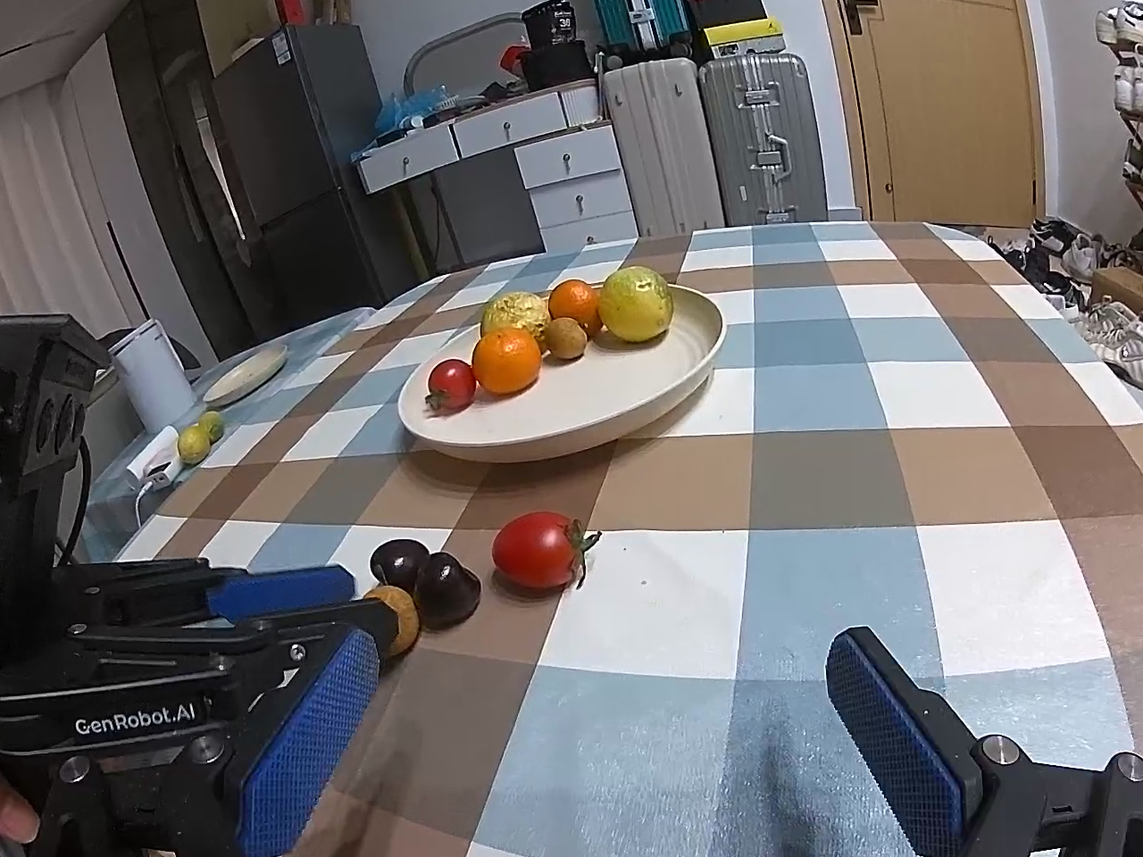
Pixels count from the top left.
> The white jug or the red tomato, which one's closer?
The red tomato.
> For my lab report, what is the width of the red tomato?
3.6 centimetres.
